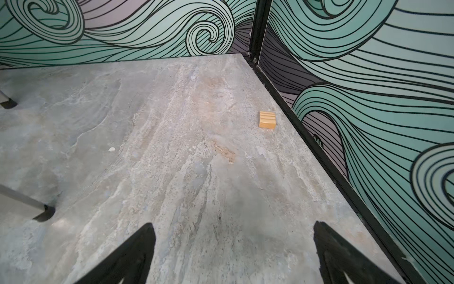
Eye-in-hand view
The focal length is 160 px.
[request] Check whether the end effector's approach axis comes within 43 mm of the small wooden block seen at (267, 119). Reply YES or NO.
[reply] NO.
